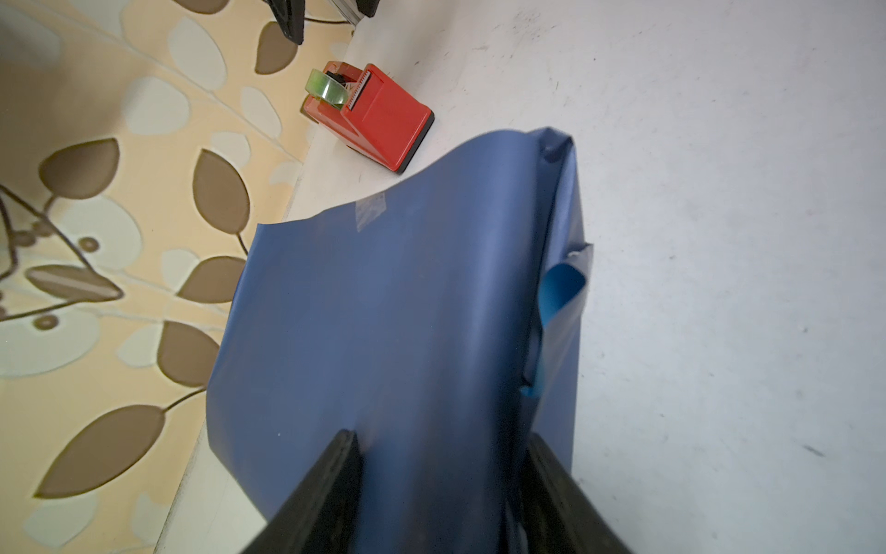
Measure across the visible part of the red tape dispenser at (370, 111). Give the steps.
Real size ≈ 12.5 cm
Edges: (314, 69), (417, 147)
Size in pixels = √((417 − 314)² + (147 − 69)²) = 129 px
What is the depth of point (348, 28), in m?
0.622
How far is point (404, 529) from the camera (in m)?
0.071
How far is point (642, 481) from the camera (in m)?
0.108
